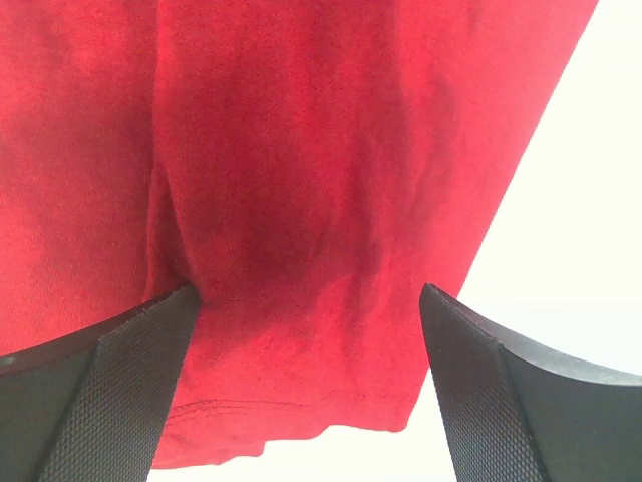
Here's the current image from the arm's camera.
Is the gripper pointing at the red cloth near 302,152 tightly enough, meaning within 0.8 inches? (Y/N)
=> N
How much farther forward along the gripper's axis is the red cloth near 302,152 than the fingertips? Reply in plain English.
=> Close to 0.7 inches.
